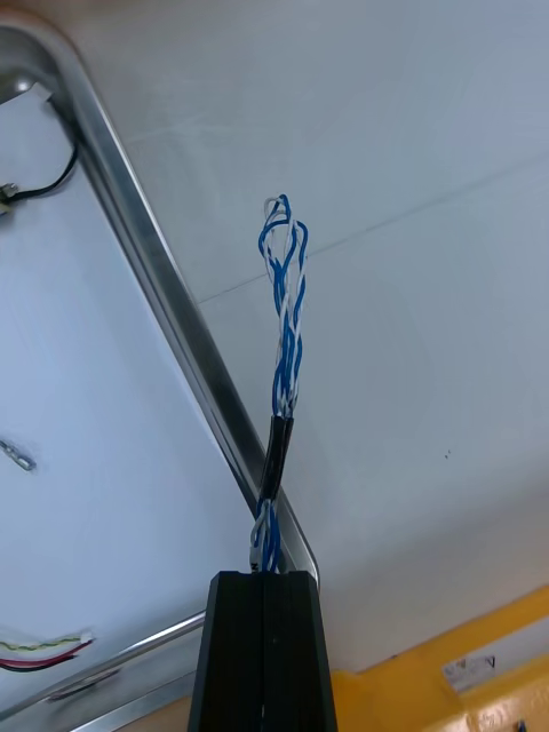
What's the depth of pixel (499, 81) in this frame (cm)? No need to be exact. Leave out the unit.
25

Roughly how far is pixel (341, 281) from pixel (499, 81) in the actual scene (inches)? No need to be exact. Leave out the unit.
6

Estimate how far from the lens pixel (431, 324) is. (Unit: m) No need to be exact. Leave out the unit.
0.26

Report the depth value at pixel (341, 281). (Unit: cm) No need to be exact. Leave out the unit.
26

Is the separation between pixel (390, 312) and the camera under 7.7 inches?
No.

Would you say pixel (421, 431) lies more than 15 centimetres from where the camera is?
Yes.

